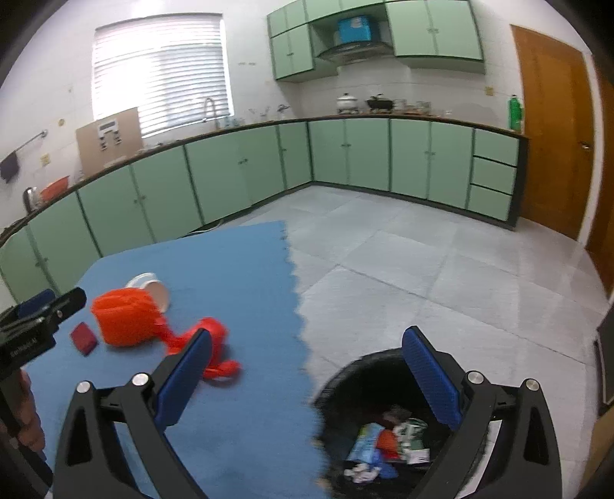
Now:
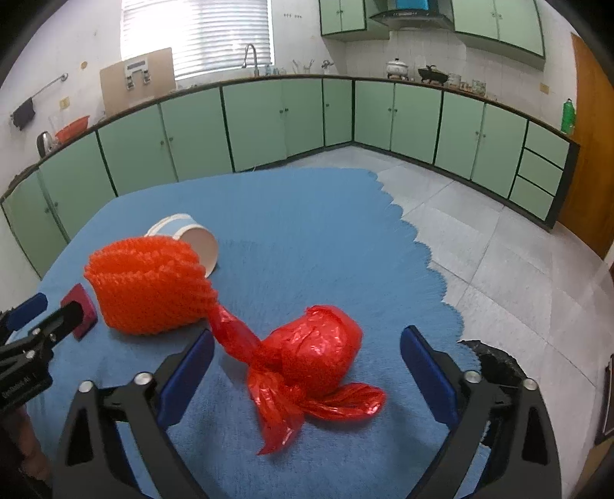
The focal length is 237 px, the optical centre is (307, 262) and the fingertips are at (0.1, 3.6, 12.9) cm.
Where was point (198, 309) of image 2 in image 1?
[156, 331]
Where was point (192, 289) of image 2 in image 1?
[151, 317]
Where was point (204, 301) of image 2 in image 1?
[159, 324]
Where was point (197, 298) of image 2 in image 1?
[155, 324]
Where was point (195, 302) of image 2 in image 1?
[154, 326]
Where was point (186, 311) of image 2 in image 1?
[150, 330]
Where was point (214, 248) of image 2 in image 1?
[166, 294]
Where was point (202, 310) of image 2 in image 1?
[158, 331]
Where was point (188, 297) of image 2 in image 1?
[150, 323]
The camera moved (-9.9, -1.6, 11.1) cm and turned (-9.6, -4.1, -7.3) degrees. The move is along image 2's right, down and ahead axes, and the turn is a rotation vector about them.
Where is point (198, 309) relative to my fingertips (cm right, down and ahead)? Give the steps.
Same point in image 1: (156, 331)
Lens distortion: too large to triangulate
Depth by eye ≈ 15.0 cm
Right of the camera ≈ -7.6 cm
Down from the camera ≈ 3.3 cm
Offset = (right, down, depth) − fingertips = (-7.6, 3.3, 15.0) − (0.1, 3.6, 12.9) = (-7.7, -0.3, 2.1) cm
Between the fingers? no
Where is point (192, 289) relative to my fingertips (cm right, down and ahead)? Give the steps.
Same point in image 1: (151, 317)
Lens distortion: too large to triangulate
Depth by eye ≈ 13.7 cm
Right of the camera ≈ -7.3 cm
Down from the camera ≈ 1.7 cm
Offset = (right, down, depth) − fingertips = (-7.3, 1.7, 13.7) − (0.1, 3.6, 12.9) = (-7.4, -1.9, 0.8) cm
Between the fingers? no
